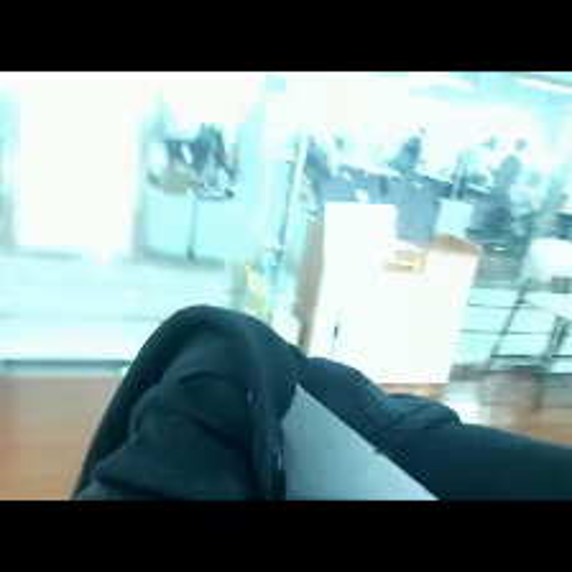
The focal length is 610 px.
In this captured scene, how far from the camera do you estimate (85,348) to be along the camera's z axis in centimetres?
230.3

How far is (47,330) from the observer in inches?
88.68

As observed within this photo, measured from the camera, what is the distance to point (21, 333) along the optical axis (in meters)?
2.224

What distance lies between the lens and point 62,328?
89.16 inches

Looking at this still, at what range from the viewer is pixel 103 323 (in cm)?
229.9

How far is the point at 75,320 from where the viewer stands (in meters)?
2.270
